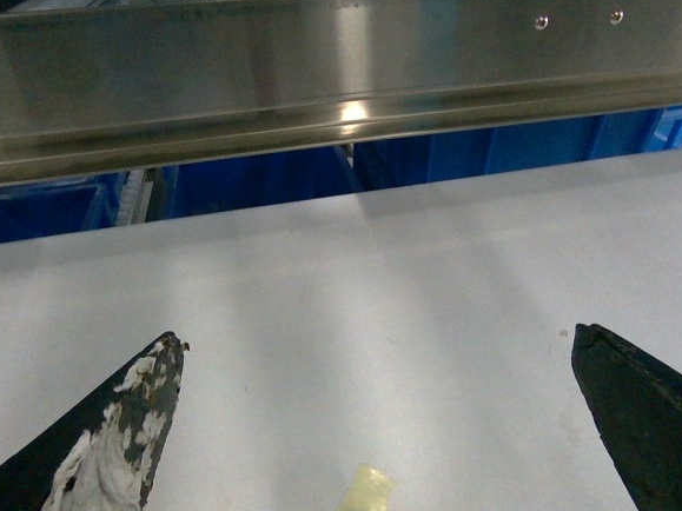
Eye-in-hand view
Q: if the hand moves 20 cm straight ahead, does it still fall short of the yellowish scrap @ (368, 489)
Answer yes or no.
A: no
